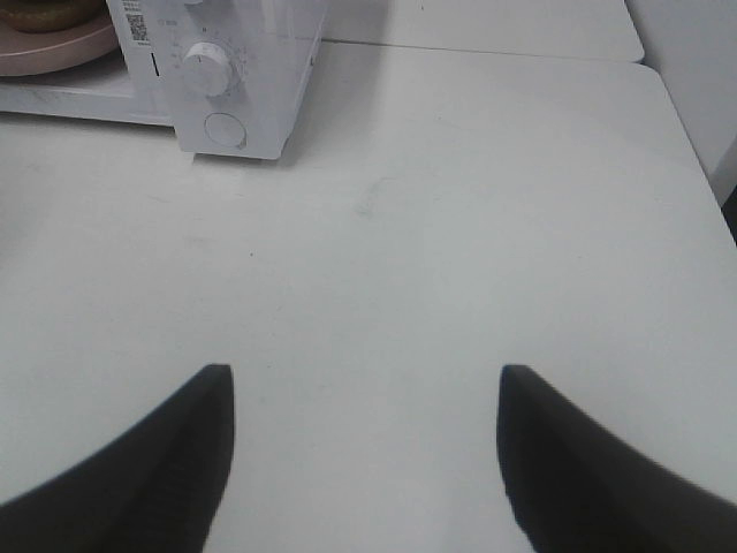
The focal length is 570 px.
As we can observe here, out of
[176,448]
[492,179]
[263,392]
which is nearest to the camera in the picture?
[176,448]

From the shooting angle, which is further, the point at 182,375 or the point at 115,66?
the point at 115,66

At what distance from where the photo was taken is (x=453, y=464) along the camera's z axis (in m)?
0.358

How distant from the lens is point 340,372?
39.9 centimetres

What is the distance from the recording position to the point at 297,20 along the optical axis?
53.7cm

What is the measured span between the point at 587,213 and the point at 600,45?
0.310m

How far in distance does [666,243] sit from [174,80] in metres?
0.432

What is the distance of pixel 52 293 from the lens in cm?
43.9

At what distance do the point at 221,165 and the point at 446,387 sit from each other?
0.981ft

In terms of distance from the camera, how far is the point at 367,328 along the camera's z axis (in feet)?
1.391

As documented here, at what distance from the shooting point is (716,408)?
0.391m

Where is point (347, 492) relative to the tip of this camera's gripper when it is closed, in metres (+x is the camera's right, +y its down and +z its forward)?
(-0.013, 0.111, 0.225)

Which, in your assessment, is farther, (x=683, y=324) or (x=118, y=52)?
(x=118, y=52)

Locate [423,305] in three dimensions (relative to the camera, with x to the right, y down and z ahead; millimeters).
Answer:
(42, 40, 439)

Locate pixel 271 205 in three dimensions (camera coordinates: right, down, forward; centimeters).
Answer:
(-8.6, -4.3, 50.8)

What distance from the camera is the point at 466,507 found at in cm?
34.2

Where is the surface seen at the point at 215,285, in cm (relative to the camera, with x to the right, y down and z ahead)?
(-11.9, 2.4, 44.8)

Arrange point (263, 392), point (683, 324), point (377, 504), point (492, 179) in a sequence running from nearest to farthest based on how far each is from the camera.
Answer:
1. point (377, 504)
2. point (263, 392)
3. point (683, 324)
4. point (492, 179)

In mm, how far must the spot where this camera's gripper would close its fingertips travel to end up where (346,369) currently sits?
286

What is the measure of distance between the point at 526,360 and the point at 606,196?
20.6 cm

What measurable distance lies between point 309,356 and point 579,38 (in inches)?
21.80

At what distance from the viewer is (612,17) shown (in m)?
0.758

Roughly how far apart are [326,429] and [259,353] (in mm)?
75

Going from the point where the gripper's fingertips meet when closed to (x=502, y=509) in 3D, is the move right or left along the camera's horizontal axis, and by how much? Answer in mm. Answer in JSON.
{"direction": "right", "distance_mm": 79}

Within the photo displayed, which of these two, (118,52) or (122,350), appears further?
(118,52)

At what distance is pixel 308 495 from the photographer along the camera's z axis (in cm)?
34.4

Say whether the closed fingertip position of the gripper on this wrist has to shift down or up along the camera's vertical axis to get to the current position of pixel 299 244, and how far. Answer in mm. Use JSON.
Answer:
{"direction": "up", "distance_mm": 39}
